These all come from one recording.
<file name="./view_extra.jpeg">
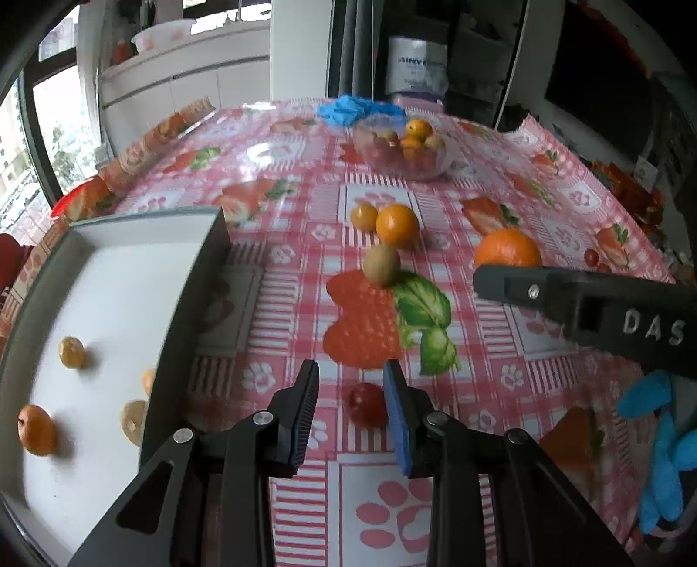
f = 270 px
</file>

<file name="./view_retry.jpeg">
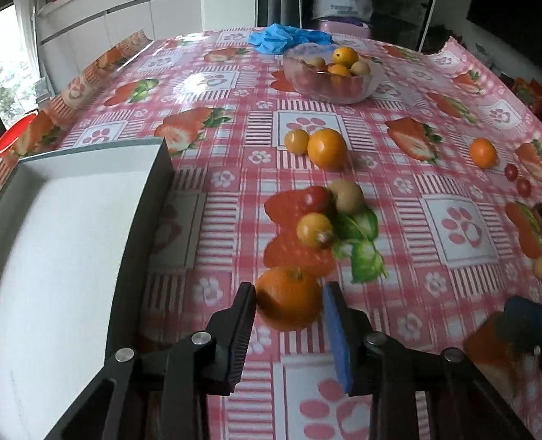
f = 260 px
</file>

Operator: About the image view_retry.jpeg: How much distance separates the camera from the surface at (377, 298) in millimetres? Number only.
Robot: 149
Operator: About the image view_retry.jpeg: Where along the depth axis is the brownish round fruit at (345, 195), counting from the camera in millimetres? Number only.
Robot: 171
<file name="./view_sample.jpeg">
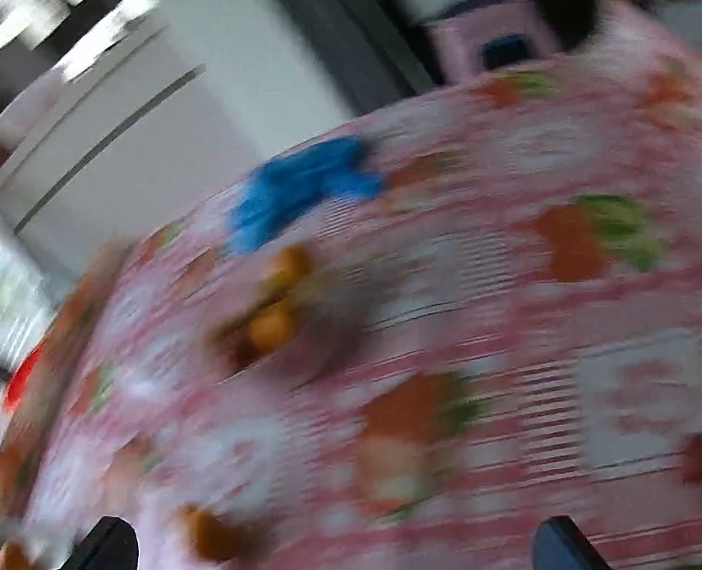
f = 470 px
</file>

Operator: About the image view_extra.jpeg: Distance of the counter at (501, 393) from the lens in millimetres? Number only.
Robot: 140
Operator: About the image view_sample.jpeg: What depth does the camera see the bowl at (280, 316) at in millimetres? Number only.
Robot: 304
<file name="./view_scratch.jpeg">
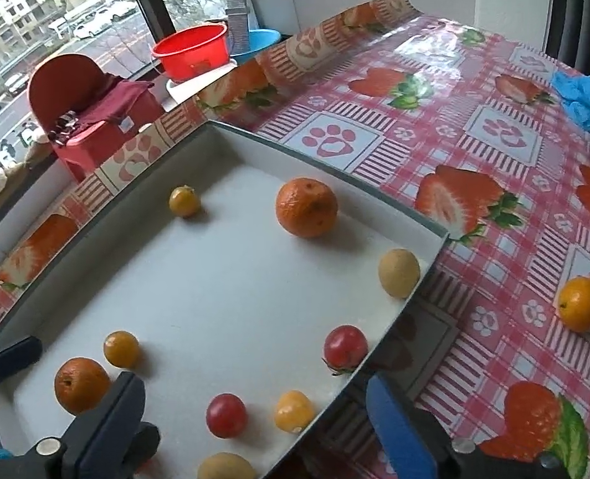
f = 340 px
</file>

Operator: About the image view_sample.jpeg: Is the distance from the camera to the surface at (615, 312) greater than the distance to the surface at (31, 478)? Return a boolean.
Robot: False
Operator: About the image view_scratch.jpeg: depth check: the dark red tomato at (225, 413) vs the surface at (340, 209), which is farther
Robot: surface at (340, 209)
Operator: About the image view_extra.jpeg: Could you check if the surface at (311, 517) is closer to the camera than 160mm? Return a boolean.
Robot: True
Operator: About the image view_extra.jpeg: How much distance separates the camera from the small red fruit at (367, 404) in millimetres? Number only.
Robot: 130
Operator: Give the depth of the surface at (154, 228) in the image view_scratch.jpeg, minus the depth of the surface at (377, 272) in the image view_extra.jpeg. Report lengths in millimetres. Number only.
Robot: 77
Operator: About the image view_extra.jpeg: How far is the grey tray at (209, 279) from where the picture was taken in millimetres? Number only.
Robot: 161
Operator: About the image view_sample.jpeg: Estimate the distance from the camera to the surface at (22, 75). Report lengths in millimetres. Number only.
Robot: 1478
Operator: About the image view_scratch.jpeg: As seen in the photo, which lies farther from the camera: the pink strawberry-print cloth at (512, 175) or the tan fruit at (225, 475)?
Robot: pink strawberry-print cloth
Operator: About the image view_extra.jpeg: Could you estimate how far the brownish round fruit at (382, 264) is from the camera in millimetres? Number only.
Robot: 169
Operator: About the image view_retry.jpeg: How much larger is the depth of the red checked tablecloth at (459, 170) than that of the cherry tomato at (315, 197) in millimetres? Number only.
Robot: 55
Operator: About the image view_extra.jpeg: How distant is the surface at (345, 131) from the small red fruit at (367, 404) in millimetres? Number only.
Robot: 389
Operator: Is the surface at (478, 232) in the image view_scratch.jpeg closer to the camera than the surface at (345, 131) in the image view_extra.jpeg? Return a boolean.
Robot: True
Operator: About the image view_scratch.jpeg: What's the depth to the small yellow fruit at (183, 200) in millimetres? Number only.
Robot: 236
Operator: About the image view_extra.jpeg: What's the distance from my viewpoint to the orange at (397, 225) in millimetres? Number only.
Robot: 183
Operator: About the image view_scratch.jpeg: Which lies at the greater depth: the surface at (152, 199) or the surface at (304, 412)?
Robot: surface at (152, 199)
